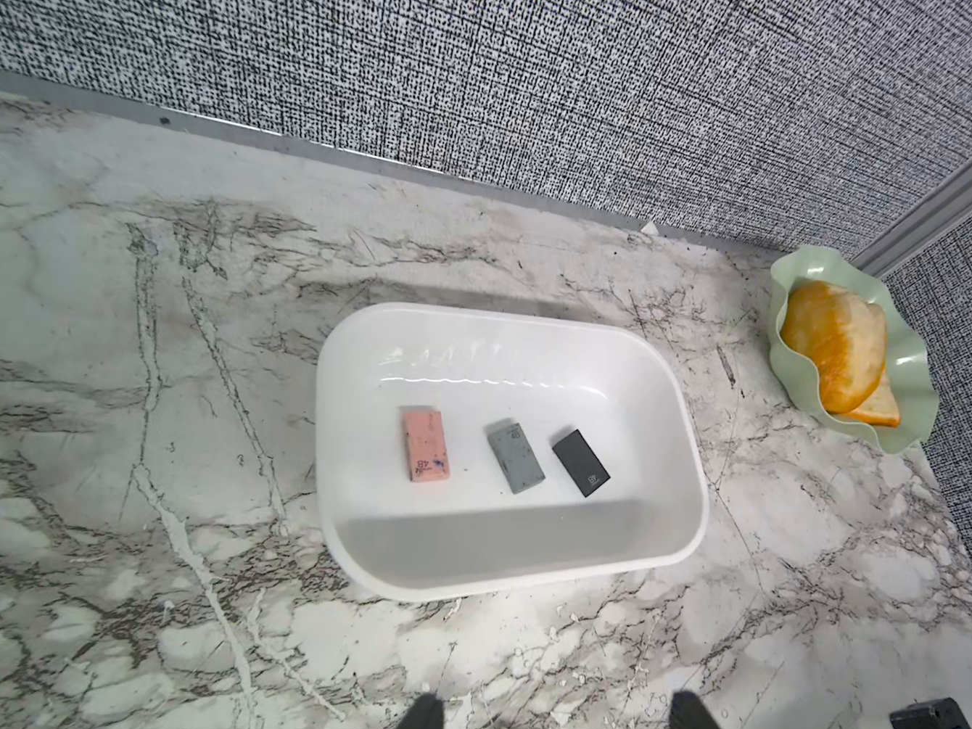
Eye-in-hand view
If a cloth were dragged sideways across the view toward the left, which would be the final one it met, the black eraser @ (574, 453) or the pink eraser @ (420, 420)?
The pink eraser

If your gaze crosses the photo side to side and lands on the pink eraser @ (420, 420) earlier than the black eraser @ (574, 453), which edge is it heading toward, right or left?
Right

